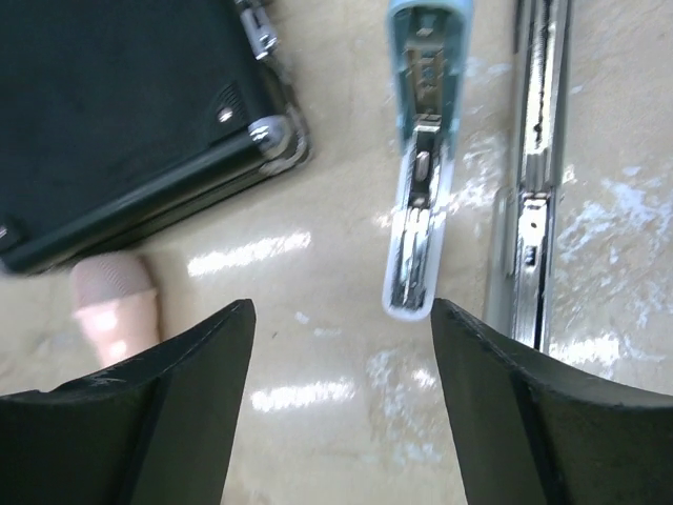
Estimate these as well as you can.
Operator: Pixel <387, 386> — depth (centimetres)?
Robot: 25.6 centimetres
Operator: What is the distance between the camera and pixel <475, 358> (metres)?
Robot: 0.099 metres
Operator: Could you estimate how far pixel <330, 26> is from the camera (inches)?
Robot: 9.9 inches
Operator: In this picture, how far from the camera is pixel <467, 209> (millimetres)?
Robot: 239 millimetres
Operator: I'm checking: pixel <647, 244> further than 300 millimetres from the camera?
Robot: No
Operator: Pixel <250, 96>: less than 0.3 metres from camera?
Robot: Yes
